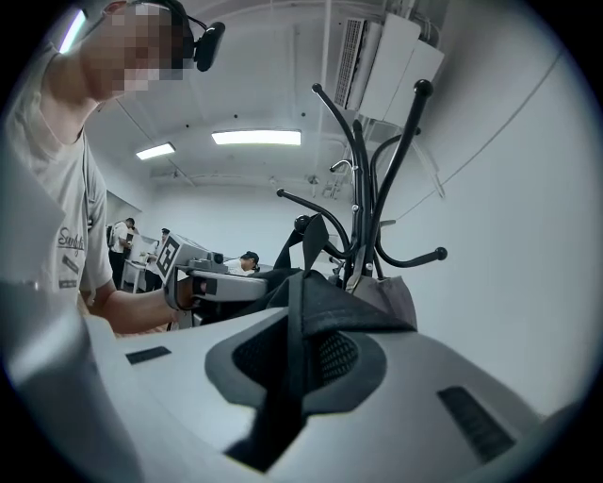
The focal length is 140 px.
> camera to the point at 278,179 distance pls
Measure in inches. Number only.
106.5
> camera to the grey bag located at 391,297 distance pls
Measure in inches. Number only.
5.4
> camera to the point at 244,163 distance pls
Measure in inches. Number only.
97.9
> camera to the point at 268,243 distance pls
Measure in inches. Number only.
102.0
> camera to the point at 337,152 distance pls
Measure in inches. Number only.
78.1
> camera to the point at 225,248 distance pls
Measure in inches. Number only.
100.7
